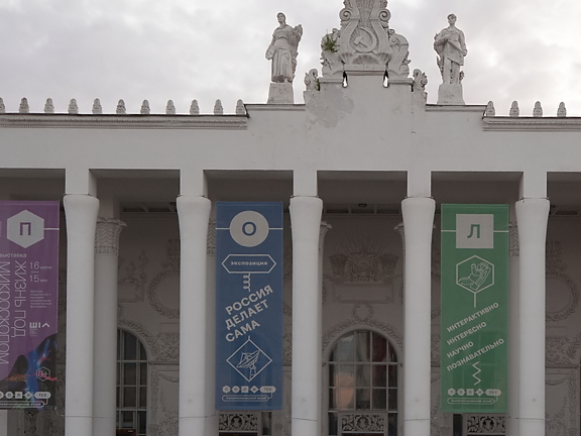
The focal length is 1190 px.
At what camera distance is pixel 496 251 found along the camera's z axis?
102ft

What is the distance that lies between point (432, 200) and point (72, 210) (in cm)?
936

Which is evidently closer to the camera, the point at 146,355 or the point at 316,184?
the point at 316,184

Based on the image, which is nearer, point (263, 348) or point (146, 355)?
point (263, 348)

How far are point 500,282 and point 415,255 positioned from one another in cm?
235

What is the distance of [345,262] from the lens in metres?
36.9

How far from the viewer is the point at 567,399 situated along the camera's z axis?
1414 inches

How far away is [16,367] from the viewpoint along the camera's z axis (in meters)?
31.4

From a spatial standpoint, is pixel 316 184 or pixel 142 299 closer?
pixel 316 184

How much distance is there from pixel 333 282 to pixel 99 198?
777 centimetres

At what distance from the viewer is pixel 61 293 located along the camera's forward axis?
36.8 m

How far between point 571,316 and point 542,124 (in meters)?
8.01

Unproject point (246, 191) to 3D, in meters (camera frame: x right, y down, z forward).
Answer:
(-1.23, -0.76, 33.84)

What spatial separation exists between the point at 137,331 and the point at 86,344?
5.67 m

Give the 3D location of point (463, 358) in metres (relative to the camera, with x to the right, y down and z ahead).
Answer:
(4.51, 3.67, 30.93)

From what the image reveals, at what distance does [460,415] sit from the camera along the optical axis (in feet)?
119

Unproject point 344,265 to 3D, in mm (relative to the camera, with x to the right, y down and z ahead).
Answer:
(1672, 1481, 36866)

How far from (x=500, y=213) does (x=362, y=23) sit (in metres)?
6.21

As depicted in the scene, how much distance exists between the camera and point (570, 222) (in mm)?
36280

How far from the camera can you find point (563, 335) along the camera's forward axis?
36180mm

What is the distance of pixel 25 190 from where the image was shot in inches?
1332
